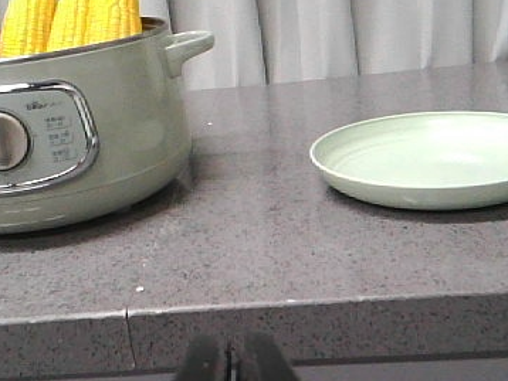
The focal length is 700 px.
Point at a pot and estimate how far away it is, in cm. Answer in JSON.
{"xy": [47, 140], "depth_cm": 49.3}
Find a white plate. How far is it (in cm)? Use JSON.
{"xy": [449, 159], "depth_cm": 59.2}
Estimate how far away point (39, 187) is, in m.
0.500
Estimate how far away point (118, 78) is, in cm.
50.8
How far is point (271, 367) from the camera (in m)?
0.102
